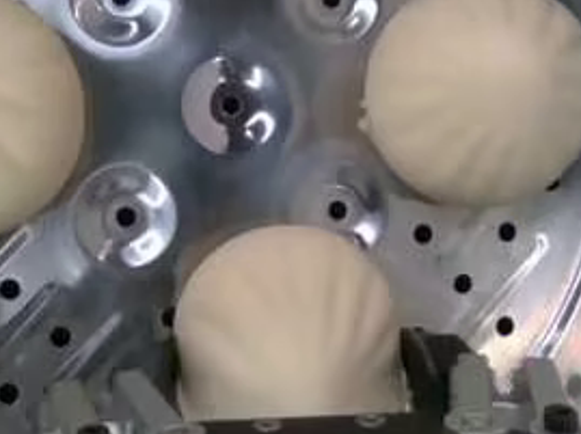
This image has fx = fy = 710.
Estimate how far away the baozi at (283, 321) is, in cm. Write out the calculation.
Physical size ≈ 7.2 cm
Opposite edges: (173, 327), (395, 315)
Size in pixels = √((395 − 173)² + (327 − 315)²) = 222 px
Depth = focal length × physical size / size in pixels = 710 × 7.2 / 222 = 23.0 cm
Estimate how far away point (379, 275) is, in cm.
23.4
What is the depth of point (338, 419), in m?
0.163
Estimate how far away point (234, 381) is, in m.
0.217
